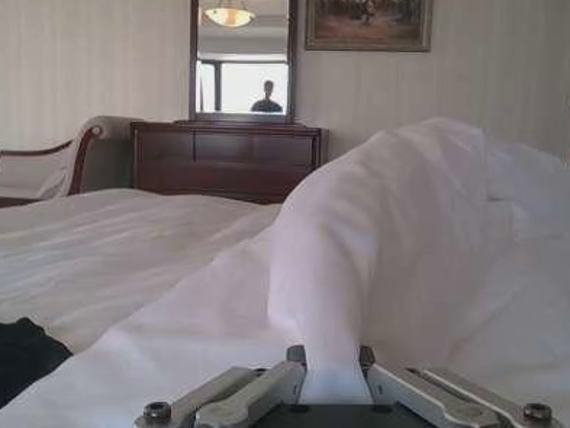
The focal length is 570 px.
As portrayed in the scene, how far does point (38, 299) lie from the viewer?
2.469ft

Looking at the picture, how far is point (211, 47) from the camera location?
147.02 inches

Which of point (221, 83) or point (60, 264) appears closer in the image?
point (60, 264)

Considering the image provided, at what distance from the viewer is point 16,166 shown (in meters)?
3.98

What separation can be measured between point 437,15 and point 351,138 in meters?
0.92

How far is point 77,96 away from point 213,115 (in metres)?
0.99

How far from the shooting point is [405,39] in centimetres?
356.5

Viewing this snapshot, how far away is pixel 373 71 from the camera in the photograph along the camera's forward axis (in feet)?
11.90

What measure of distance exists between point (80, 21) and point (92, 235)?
3.18m

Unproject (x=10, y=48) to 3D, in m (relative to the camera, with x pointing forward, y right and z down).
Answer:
(3.983, -1.896, -1.145)

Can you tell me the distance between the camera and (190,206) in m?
1.60

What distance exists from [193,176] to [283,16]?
3.881 ft

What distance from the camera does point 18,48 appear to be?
3.97m

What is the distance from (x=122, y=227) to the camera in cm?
126.9

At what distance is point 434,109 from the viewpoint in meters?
3.58

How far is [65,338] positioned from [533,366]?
47.9cm

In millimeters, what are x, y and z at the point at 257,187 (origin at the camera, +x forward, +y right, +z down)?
(3362, -159, -151)

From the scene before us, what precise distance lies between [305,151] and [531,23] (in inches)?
63.46

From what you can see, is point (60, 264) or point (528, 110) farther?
point (528, 110)

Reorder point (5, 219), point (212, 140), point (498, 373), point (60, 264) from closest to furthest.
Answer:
point (498, 373) → point (60, 264) → point (5, 219) → point (212, 140)

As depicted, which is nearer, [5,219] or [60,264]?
[60,264]

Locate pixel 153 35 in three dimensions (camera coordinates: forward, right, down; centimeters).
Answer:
(381.9, -87.5, -118.6)

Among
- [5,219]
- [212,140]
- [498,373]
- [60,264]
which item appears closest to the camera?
[498,373]
